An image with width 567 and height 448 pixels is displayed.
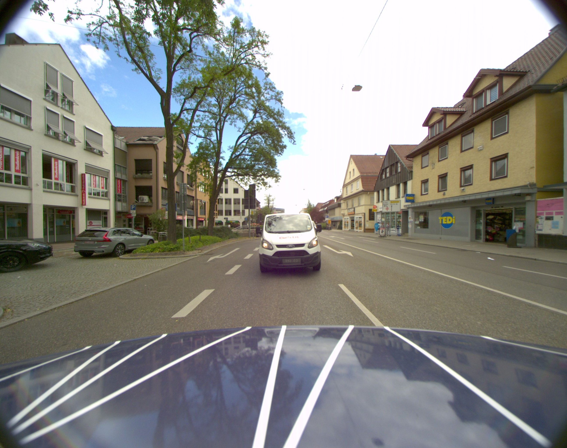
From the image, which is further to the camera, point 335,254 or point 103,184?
point 103,184

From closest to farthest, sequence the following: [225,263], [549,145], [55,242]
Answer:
[225,263], [549,145], [55,242]

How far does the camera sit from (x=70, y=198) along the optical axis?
16.6 metres

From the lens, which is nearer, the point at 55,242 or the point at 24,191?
the point at 24,191

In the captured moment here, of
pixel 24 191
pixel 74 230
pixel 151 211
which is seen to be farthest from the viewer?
pixel 151 211

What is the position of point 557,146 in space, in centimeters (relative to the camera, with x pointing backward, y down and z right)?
(-1090, -437, 1492)

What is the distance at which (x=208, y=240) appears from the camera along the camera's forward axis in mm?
15392

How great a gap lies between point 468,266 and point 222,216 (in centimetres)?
5773

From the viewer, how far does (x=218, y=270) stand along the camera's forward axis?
761 cm

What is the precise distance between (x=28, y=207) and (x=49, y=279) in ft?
50.3

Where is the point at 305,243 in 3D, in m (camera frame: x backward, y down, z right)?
(-5.93, 0.52, 0.62)

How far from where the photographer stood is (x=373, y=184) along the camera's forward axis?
34303 mm

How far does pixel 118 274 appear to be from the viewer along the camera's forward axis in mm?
7415

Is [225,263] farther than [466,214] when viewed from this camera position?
No

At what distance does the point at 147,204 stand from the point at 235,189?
119 ft

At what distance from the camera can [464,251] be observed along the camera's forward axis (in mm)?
11524

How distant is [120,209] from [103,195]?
12.0 feet

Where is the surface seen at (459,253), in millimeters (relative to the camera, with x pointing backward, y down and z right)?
(-10768, 1487, 9484)

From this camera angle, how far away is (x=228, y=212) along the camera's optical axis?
59.2m

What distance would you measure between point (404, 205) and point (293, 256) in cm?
2195

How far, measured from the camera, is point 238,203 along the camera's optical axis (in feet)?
196

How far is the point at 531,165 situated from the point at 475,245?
5211mm

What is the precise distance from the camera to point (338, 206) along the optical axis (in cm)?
6198
